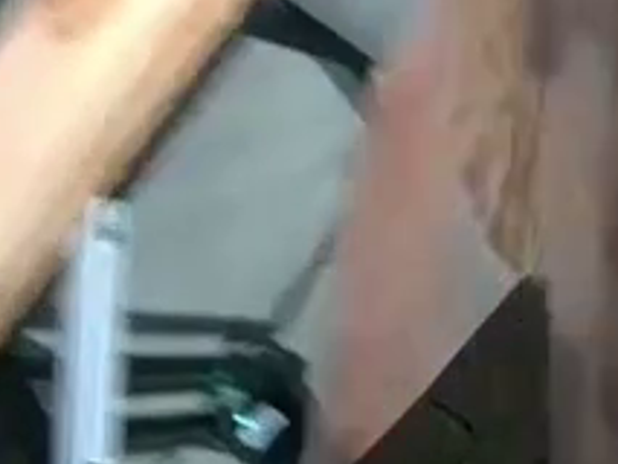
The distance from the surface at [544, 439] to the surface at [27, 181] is 0.42 meters.
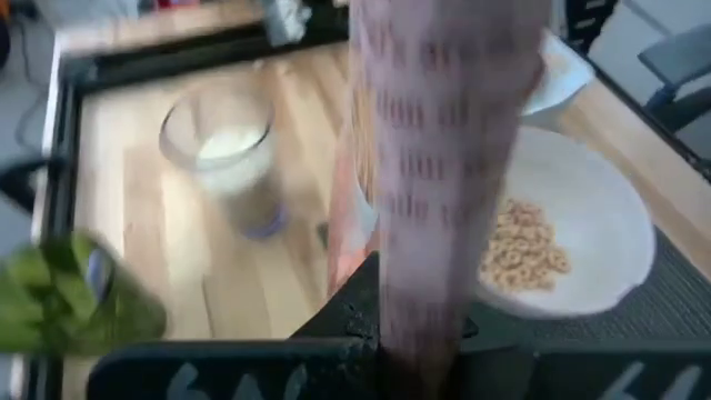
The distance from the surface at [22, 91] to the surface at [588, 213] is 2.45 meters.
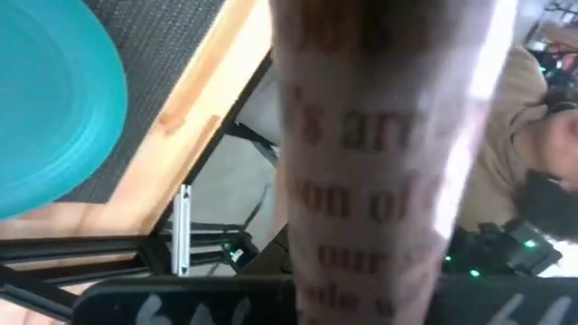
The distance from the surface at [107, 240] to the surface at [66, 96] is 0.23 meters.
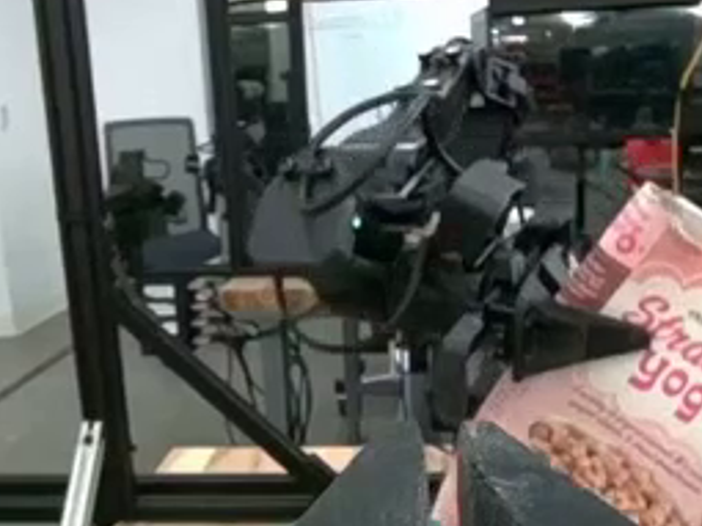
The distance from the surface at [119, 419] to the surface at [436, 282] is 0.45 meters.
